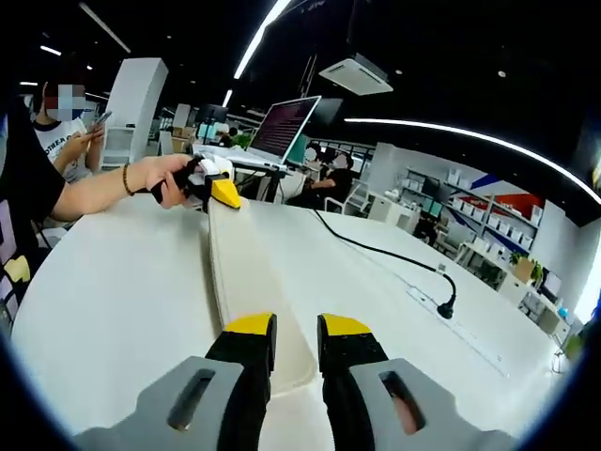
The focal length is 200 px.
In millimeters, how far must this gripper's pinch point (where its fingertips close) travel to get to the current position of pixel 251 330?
55

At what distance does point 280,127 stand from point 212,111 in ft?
11.707

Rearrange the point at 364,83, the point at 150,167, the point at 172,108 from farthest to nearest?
the point at 172,108 → the point at 364,83 → the point at 150,167

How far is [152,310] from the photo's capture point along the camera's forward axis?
0.434 feet

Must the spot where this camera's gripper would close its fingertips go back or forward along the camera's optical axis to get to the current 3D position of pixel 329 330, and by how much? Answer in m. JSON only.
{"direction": "back", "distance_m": 0.040}

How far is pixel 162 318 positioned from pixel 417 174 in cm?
560.7

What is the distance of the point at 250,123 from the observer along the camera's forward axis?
454.8 centimetres

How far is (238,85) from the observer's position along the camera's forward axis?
12.148 feet

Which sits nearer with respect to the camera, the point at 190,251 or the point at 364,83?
the point at 190,251

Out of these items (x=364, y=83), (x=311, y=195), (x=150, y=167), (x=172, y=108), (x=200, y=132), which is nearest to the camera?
(x=150, y=167)

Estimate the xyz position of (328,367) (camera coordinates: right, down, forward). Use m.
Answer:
(0.012, 0.059, 0.065)

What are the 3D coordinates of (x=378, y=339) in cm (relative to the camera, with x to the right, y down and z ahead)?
(9.4, 13.4, 19.0)

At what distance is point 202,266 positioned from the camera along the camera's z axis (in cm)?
22.4

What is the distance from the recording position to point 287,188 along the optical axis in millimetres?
1959

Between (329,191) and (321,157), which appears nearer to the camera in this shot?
(329,191)

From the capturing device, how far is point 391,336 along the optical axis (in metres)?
0.197

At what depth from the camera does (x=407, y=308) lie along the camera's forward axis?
266 millimetres

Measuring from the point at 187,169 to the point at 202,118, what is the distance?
12.830 ft

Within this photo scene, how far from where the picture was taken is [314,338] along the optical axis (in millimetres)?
174

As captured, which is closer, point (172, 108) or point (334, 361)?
point (334, 361)

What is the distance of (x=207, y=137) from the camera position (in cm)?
322.7

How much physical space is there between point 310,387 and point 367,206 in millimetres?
3524

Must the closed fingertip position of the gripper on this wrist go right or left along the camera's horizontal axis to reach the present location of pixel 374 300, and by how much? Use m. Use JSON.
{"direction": "right", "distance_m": 0.103}

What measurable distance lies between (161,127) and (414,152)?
660.2cm

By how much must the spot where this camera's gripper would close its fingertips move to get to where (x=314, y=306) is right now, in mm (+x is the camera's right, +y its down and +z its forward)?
(7, 42, 94)

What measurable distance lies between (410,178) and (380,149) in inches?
46.59

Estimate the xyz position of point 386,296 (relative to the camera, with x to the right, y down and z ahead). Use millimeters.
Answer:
(144, 117, 288)
